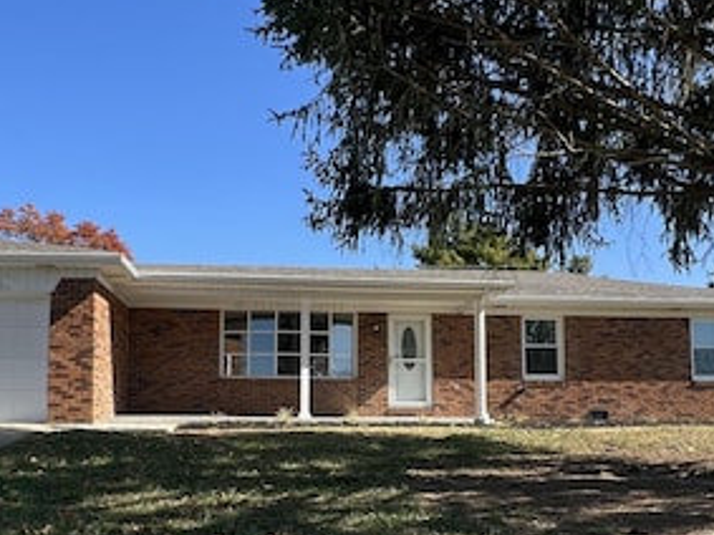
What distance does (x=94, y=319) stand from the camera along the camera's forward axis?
544 inches

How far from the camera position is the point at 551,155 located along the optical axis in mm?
9380

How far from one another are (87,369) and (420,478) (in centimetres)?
714

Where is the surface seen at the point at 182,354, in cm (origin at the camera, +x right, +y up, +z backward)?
(-344, -175, -1707)

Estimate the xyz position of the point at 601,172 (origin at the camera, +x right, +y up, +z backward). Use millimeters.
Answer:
(2611, 973, -9737)

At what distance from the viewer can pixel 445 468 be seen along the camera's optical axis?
9089 millimetres

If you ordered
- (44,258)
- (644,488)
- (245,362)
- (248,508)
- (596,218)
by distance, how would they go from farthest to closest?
(245,362) > (44,258) > (596,218) > (644,488) > (248,508)

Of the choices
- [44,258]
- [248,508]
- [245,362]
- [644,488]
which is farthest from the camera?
[245,362]

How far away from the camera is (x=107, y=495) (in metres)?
6.92

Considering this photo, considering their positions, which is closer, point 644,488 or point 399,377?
point 644,488

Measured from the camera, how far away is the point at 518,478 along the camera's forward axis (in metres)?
8.51

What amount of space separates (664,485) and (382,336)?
32.9 feet

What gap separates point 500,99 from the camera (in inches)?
360

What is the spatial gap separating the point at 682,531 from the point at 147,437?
22.8 ft

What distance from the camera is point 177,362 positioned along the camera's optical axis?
671 inches

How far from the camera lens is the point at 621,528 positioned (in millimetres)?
6212

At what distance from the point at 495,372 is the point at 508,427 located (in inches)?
142

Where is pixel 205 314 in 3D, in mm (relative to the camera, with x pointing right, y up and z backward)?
(-3013, -961, -17266)

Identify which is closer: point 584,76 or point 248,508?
point 248,508

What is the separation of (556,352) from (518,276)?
2428 mm

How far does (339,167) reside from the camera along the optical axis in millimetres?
9528

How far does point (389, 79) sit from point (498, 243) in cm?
334

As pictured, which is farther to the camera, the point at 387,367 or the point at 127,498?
the point at 387,367
